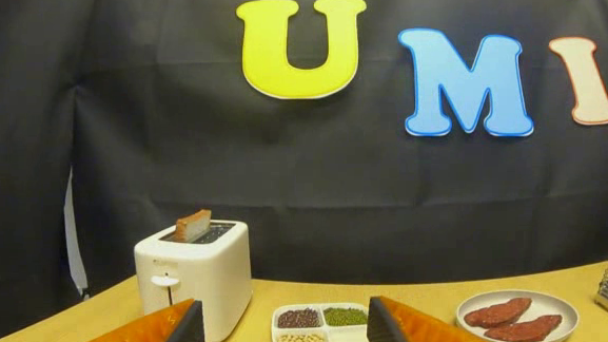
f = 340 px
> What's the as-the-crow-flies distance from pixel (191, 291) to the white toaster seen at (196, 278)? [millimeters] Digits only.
21
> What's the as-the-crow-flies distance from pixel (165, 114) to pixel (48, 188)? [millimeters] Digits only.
377
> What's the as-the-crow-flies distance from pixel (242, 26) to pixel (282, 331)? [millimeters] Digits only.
738
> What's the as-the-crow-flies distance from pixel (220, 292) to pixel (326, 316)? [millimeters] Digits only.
180
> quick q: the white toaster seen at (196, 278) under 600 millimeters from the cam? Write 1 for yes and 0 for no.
1
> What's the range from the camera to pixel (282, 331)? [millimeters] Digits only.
428
